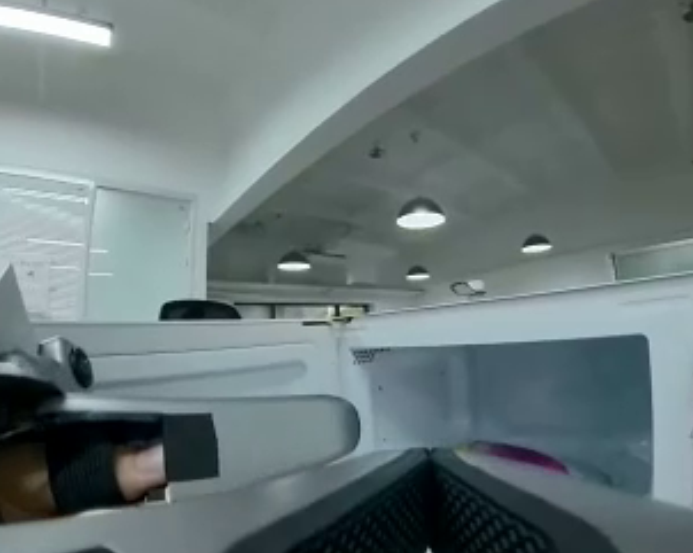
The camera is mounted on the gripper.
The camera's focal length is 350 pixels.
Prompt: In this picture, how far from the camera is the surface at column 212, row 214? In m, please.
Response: About 3.292m.

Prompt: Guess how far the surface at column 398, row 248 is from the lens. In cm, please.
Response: About 665.0cm.

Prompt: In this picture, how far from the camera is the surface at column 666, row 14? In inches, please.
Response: About 60.2in.

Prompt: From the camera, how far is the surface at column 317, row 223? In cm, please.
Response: About 589.2cm.

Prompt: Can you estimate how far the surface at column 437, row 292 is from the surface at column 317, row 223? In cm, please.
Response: About 288.0cm.

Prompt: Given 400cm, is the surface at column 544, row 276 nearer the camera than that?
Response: No.

